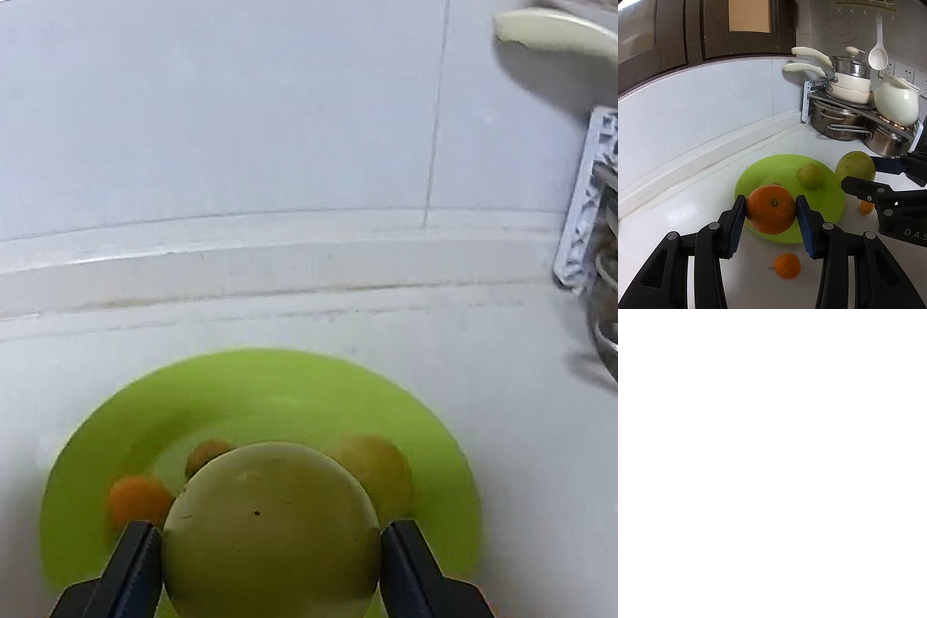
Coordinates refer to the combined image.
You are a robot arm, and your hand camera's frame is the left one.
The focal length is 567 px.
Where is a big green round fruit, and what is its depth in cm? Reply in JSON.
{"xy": [270, 560], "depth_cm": 10.2}
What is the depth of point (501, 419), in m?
0.343
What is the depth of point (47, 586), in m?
0.259
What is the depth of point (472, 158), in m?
0.398
